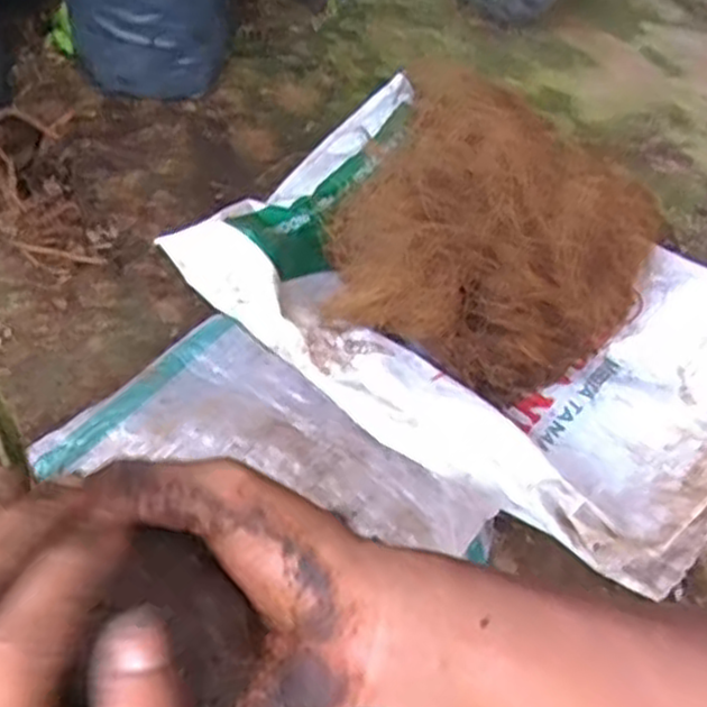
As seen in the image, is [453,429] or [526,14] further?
[526,14]

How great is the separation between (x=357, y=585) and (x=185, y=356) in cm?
43.3

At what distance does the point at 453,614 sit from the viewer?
0.26 meters

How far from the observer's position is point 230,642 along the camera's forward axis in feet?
0.78

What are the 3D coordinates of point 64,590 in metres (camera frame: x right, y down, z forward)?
(-0.065, 0.053, 0.186)

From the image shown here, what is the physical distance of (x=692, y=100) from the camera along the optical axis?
0.89 meters

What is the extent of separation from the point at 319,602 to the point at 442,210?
0.41 meters

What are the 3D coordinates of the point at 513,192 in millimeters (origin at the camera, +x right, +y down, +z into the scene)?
(119, -119, 621)

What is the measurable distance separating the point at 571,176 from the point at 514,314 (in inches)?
4.61

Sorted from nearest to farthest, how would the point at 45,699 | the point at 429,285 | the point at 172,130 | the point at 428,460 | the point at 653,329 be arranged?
the point at 45,699
the point at 429,285
the point at 428,460
the point at 653,329
the point at 172,130

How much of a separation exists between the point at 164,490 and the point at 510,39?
0.81 metres

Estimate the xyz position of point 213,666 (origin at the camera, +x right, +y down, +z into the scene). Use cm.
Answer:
(-4.0, 8.8, 23.3)

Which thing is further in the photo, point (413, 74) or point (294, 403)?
point (413, 74)

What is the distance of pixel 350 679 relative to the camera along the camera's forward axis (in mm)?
254

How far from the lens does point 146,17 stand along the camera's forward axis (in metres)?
0.74

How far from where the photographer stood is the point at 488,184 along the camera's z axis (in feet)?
2.02

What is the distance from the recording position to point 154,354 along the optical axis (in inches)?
27.35

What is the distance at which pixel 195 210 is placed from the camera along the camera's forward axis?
781 millimetres

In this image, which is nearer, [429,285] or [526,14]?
[429,285]

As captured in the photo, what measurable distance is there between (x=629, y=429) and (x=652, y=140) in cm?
33.7

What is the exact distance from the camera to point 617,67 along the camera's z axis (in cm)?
91.0

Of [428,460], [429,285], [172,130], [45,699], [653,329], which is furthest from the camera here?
[172,130]

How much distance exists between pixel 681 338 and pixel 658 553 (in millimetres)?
206
